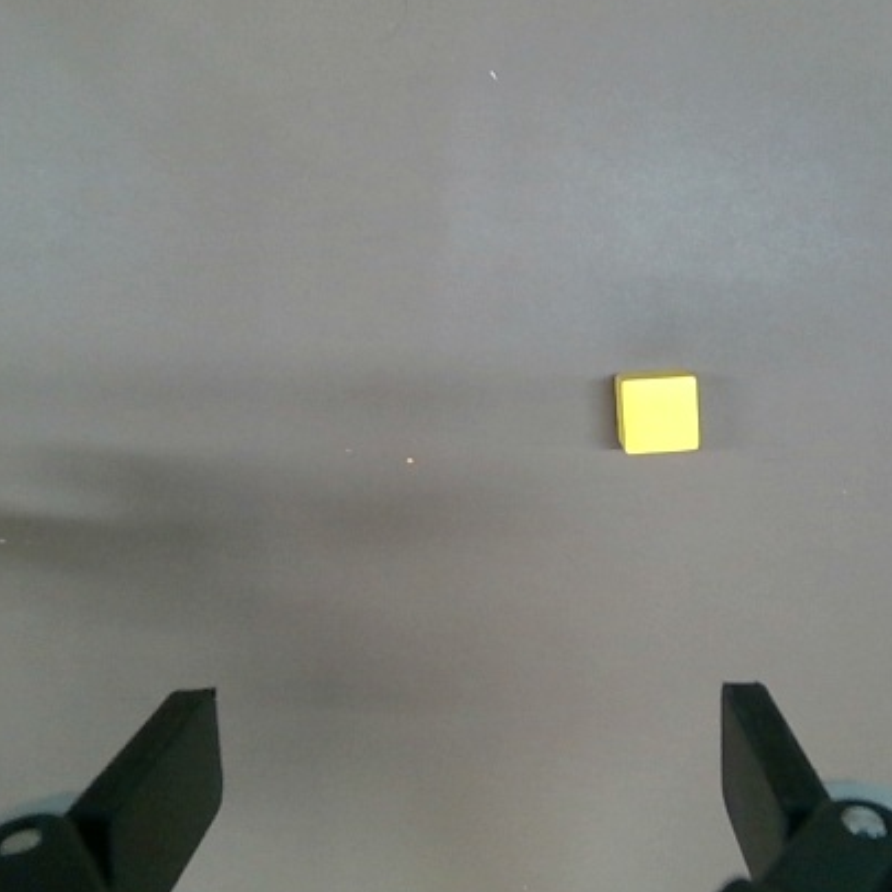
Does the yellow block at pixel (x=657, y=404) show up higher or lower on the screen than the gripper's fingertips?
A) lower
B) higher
B
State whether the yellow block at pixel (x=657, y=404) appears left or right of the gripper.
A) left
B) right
B
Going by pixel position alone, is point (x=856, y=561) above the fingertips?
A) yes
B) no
A
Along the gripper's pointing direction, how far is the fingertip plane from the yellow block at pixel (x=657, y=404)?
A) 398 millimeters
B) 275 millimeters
A
